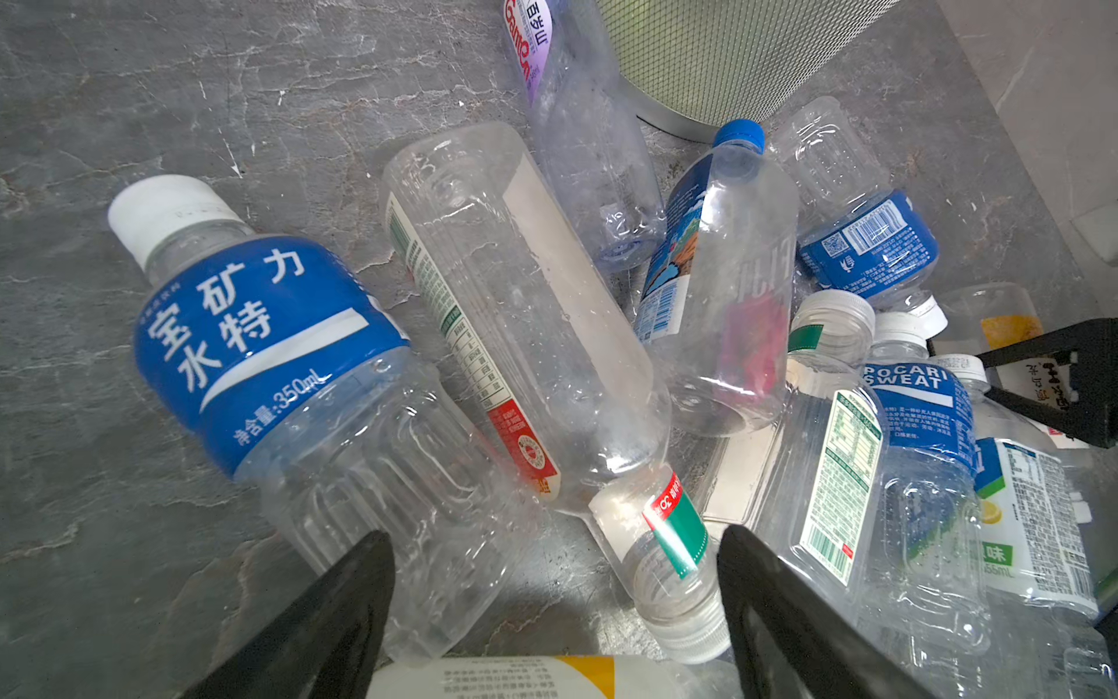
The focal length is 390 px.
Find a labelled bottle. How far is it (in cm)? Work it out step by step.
Position in the image: (277, 360)
Opposite edges: (128, 187), (488, 604)
Span in pixels = sqrt((488 - 128)^2 + (604 - 187)^2) = 551 px
True span ≈ 15.9 cm
Distance from the camera = focal length * true span / span in pixels = 390 * 15.9 / 551 = 11.3 cm
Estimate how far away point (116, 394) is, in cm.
14.0
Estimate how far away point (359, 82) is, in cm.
20.8
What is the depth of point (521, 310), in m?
0.137
